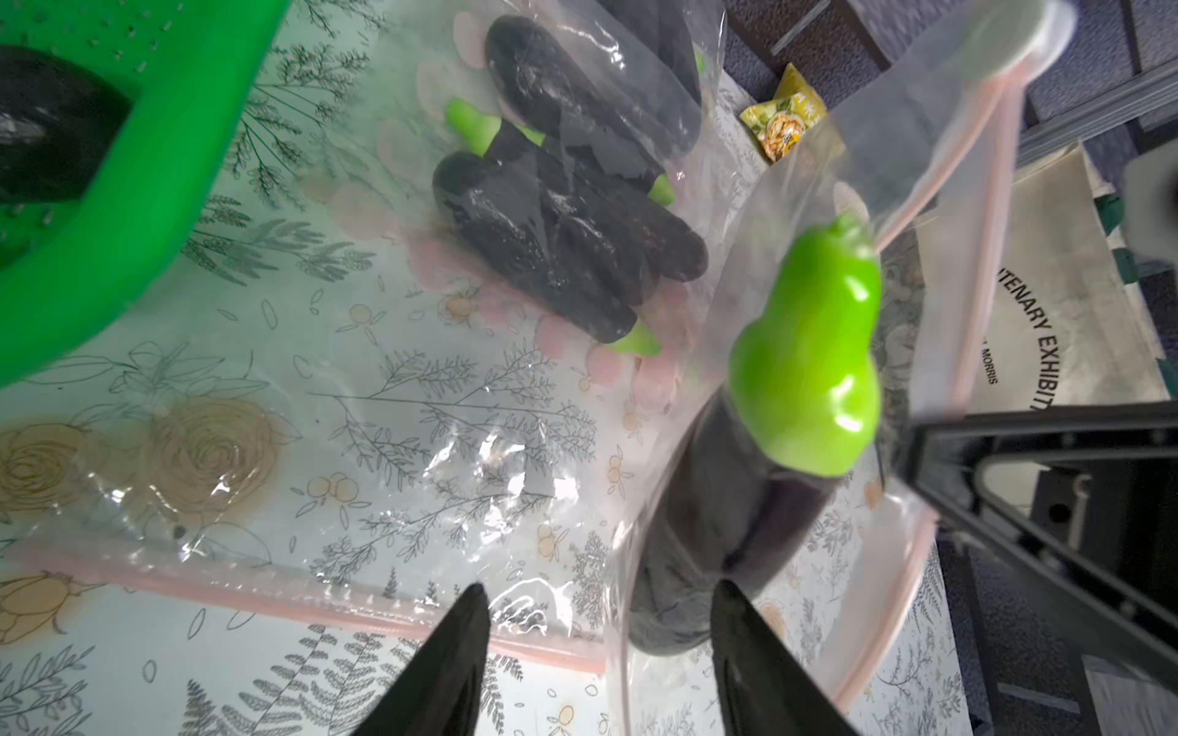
how long is the dark purple eggplant at pixel (529, 243)
a. 29 cm b. 56 cm c. 15 cm
=> c. 15 cm
Give me the width of the dark purple eggplant at pixel (529, 243), please.
a. 5 cm b. 10 cm
=> a. 5 cm
Give me the depth of the dark purple eggplant at pixel (529, 243).
a. 79 cm b. 42 cm c. 22 cm
=> c. 22 cm
